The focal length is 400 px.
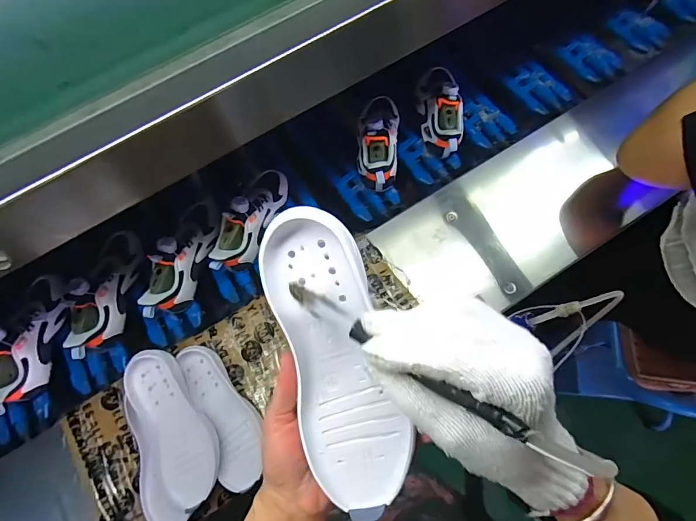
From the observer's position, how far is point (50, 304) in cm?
67.2

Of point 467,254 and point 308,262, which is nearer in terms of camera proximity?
point 308,262

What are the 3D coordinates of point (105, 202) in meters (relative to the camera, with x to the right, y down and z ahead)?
(-0.400, -0.095, 0.665)

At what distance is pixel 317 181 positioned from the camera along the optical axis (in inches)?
30.91

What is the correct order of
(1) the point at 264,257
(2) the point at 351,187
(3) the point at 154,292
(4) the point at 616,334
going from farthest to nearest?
(4) the point at 616,334
(2) the point at 351,187
(3) the point at 154,292
(1) the point at 264,257

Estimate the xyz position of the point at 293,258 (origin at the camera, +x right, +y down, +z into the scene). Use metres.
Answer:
(-0.042, -0.002, 0.307)

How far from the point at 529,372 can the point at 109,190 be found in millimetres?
685

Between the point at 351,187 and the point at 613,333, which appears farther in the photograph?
the point at 613,333

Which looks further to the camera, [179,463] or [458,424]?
[179,463]

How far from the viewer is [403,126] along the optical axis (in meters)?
0.832

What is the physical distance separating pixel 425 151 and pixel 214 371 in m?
0.541

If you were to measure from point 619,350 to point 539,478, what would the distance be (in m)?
0.773

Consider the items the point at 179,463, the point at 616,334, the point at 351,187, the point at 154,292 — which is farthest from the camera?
the point at 616,334

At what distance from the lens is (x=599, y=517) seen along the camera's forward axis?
0.859 feet

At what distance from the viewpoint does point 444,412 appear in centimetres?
22.9

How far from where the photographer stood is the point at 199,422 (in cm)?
56.9

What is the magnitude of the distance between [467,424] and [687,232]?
27.42 inches

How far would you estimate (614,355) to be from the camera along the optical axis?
0.868 metres

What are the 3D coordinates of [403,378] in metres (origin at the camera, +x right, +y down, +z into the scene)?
(0.033, 0.069, 0.235)

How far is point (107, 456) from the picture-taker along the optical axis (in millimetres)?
595

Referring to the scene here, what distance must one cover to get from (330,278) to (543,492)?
0.193m

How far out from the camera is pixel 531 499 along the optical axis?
25.4cm

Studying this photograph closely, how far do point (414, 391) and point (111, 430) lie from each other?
57.4 cm
